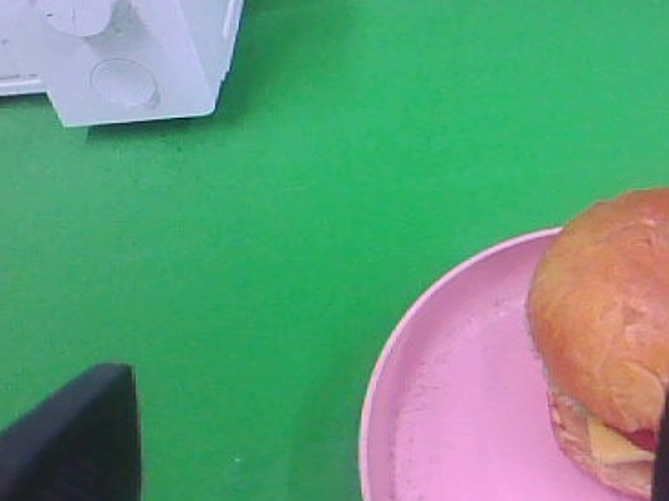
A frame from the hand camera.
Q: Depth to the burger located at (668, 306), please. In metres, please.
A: Estimated at 0.289 metres.
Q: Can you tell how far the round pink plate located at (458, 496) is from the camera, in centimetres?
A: I'd estimate 36.2 centimetres.
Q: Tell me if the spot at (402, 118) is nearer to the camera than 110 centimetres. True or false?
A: True
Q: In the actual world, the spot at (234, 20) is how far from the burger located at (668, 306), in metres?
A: It comes to 0.378 metres.
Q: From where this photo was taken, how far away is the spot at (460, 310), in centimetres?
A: Maybe 40.8 centimetres.
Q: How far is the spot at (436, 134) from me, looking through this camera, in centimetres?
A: Somewhere near 52.0 centimetres.
